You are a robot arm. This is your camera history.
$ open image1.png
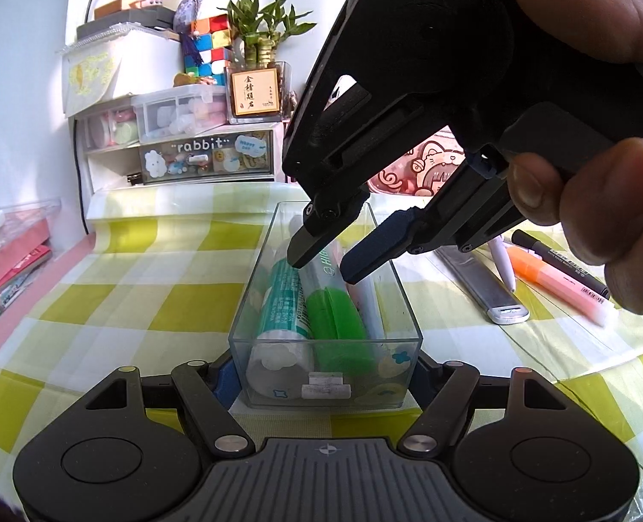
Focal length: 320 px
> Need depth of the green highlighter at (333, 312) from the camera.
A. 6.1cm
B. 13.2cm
B
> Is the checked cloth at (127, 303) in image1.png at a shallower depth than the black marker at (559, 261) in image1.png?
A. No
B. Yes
B
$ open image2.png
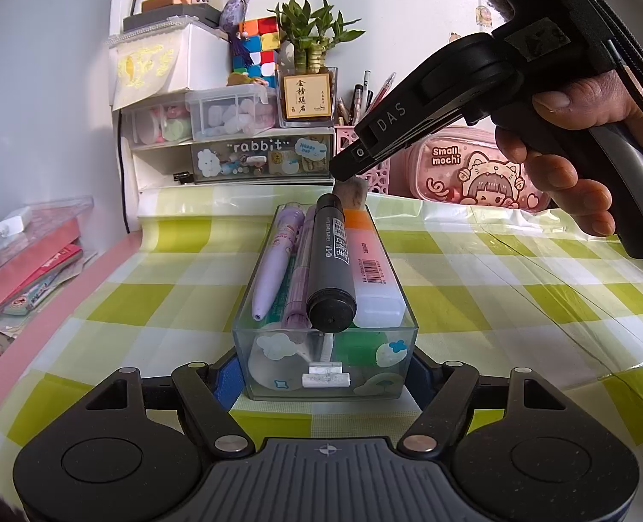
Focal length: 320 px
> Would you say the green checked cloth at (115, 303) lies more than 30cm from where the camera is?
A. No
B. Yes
A
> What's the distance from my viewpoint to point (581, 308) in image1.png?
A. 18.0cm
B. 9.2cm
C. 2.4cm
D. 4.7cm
A
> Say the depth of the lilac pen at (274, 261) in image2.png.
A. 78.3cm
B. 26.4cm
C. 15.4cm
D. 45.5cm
C
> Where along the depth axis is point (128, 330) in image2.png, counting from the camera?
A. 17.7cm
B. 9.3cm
A
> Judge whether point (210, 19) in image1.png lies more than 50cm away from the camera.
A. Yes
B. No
B
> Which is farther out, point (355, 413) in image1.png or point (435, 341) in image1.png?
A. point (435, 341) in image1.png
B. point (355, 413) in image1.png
A
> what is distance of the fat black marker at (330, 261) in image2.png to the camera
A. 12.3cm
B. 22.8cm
A
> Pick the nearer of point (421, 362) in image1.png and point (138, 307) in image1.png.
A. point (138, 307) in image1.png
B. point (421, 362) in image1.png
B
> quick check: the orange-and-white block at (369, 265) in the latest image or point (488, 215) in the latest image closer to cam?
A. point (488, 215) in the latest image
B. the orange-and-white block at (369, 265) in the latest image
B
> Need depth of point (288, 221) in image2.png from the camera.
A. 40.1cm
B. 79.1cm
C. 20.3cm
C
